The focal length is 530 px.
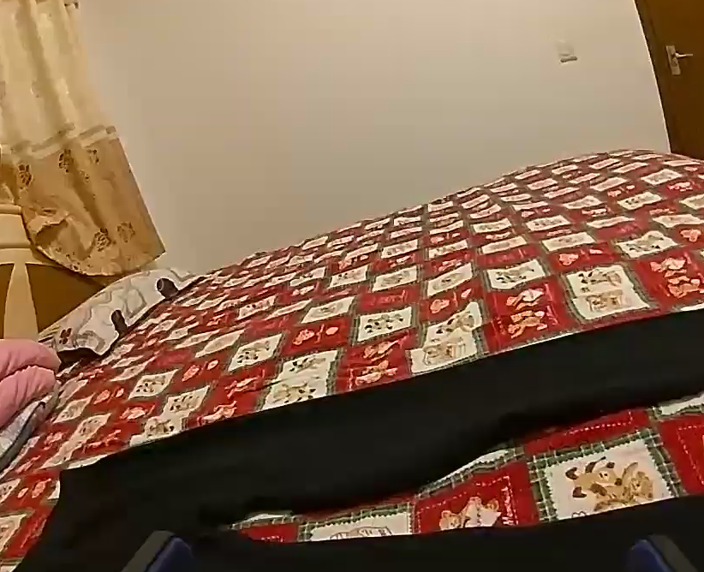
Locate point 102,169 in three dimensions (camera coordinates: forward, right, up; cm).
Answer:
(178.2, -92.8, 46.8)

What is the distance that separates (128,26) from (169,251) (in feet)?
3.830

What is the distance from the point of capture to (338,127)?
2278 mm

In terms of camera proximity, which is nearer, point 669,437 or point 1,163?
point 669,437

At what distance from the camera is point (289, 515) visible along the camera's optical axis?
1.167 feet

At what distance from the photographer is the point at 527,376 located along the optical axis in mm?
409

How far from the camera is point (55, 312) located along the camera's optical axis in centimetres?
142.4

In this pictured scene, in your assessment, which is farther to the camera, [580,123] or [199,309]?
[580,123]

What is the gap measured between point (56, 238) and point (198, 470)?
4.382 ft

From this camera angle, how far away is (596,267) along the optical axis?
1.955ft

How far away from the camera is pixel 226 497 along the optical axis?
381mm

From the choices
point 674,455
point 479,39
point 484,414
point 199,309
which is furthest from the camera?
point 479,39

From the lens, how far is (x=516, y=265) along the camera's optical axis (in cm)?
70.2

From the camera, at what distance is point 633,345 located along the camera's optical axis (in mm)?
394

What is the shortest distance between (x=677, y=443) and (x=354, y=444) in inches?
9.66

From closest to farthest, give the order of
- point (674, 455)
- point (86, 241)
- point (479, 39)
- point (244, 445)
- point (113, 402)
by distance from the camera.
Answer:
point (674, 455) < point (244, 445) < point (113, 402) < point (86, 241) < point (479, 39)

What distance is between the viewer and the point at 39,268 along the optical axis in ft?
4.601

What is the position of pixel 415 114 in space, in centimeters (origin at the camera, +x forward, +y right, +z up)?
(224.6, 26.5, 77.1)

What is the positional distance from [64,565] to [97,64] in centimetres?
239.4

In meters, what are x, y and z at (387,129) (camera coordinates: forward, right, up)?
(2.268, 0.144, 0.699)

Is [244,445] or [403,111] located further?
[403,111]

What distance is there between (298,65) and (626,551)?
2.339m

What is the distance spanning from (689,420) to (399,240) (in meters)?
0.838
